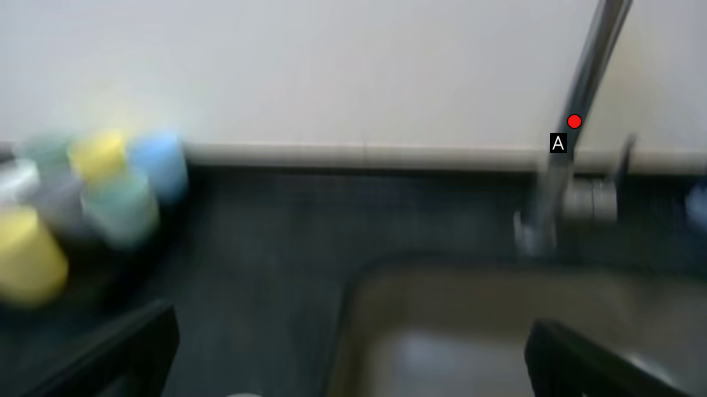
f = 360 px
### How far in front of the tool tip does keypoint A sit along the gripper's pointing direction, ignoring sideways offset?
279 mm

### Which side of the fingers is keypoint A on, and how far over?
211 mm right

